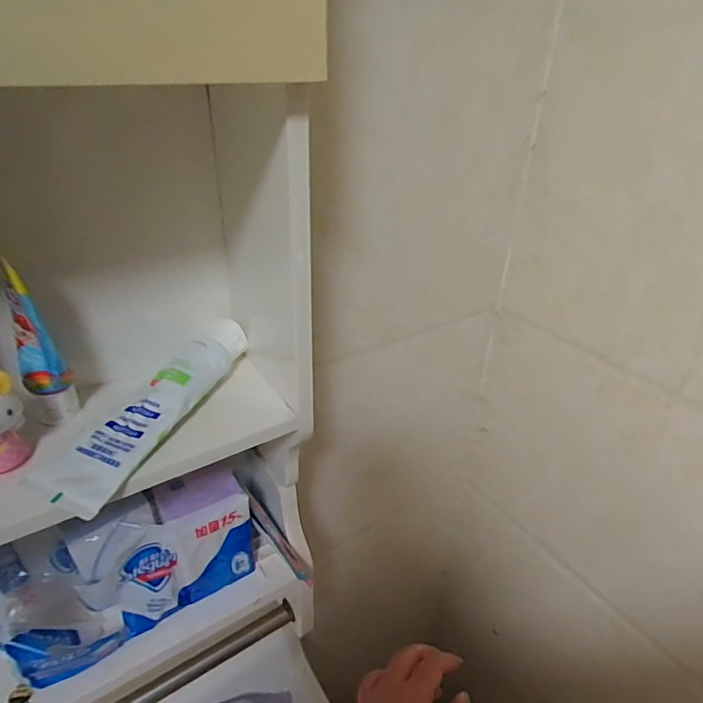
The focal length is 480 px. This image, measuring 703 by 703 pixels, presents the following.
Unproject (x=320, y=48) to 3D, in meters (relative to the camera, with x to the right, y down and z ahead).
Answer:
(-0.014, -0.131, 0.211)

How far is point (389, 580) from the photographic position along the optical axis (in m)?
0.909

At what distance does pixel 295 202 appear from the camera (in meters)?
0.258

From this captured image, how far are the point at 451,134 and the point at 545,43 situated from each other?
0.124 m

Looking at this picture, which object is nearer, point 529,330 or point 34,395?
point 34,395

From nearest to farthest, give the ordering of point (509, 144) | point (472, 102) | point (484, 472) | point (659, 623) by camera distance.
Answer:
1. point (472, 102)
2. point (509, 144)
3. point (659, 623)
4. point (484, 472)

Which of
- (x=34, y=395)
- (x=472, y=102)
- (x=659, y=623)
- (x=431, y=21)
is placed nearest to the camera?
(x=34, y=395)

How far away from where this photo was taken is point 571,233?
51.4 centimetres

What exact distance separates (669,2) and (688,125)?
0.093 m

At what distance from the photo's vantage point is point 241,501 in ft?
1.249

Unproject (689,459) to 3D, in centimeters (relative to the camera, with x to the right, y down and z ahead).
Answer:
(33.3, 10.7, 48.0)

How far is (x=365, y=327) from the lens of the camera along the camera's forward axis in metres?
0.511

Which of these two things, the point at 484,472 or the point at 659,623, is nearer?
the point at 659,623

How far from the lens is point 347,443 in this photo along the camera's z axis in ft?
2.053

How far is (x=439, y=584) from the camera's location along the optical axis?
986 mm

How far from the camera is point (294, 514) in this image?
435 millimetres

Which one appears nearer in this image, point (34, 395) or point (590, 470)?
point (34, 395)

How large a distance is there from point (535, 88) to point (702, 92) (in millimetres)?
143

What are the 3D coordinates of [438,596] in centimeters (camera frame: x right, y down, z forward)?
(17.9, 50.1, 98.7)

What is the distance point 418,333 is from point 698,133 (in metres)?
0.303

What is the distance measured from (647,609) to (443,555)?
442 millimetres

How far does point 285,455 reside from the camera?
15.28 inches

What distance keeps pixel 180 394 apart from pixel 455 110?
0.345m
